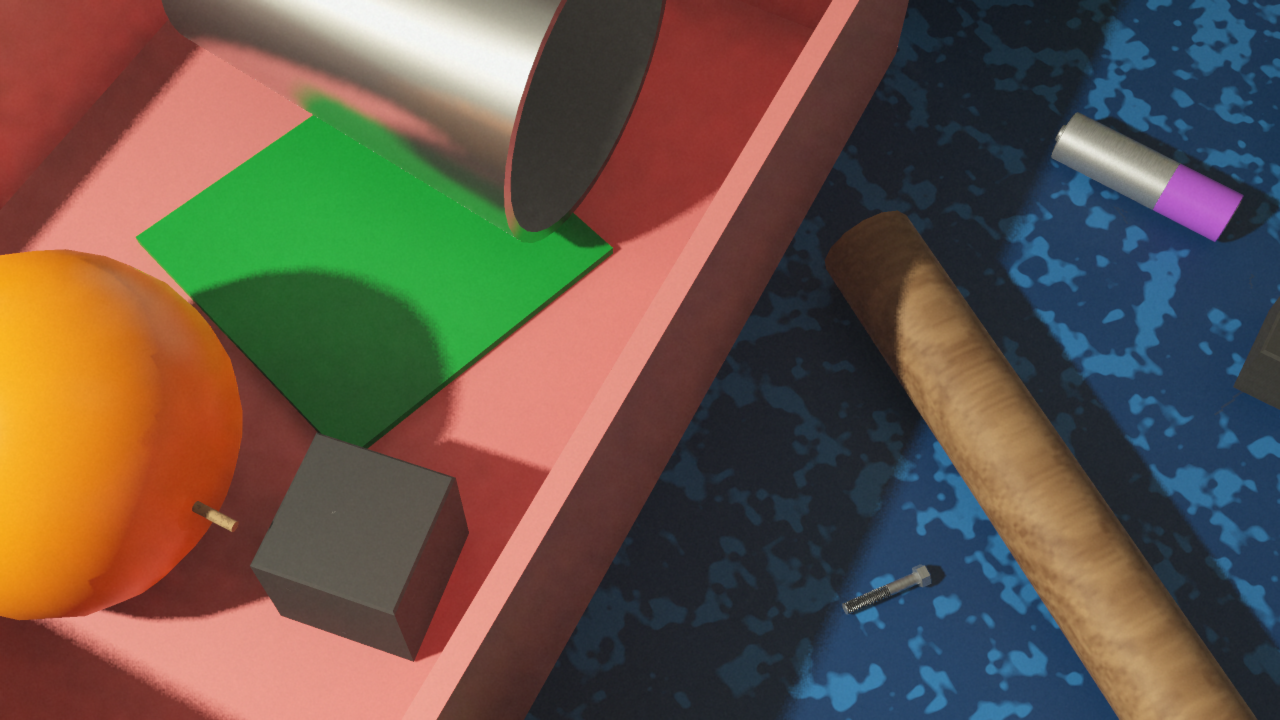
the surface at [527, 387] depth from viewpoint (inches) ... 14.8
further back: the cube seen at [363, 546] or the tile seen at [357, 277] ... tile
range to the bolt seen at [890, 589] (inches) ... 13.8
